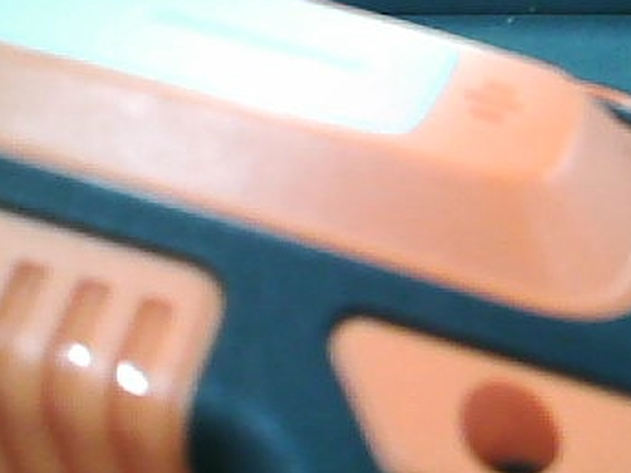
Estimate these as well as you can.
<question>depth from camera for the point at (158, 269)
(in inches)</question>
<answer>2.5 inches.</answer>
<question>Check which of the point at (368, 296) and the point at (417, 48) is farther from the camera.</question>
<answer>The point at (417, 48).</answer>
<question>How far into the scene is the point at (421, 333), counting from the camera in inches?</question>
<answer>2.4 inches.</answer>
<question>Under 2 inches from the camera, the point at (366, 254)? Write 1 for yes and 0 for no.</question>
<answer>0</answer>
